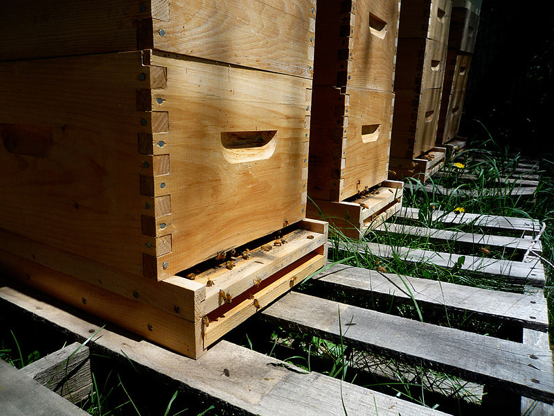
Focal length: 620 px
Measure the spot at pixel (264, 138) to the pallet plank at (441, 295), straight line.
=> About 41.2 centimetres apart.
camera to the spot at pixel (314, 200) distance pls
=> It's roughly 133.0 centimetres from the lens.
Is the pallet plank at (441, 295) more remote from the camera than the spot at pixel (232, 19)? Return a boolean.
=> True
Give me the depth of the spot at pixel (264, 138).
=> Roughly 101.2 centimetres.
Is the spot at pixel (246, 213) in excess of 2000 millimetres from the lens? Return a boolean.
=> False
